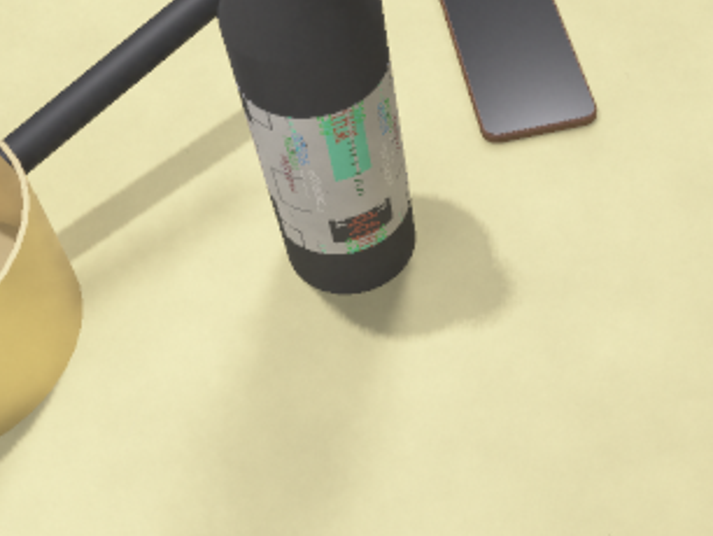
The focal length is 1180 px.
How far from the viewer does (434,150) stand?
2.410 ft

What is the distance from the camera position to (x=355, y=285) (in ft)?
2.211

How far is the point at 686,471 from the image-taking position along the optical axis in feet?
1.942

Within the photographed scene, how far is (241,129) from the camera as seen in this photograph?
76.4 centimetres

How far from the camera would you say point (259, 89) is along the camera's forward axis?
0.552 metres
